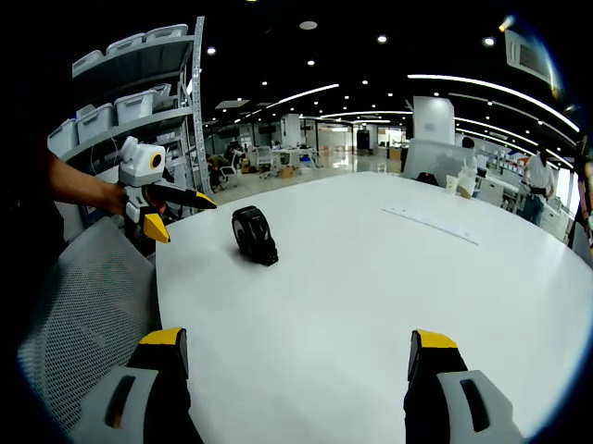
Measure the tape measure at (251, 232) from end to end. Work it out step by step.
Physical span ≈ 10.4 cm
Opposite edges: (243, 207), (263, 264)
Apparent span = √((263 - 243)² + (264 - 207)²) = 60 px
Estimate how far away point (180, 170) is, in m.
1.02
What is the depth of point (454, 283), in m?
0.23
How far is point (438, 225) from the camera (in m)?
0.41
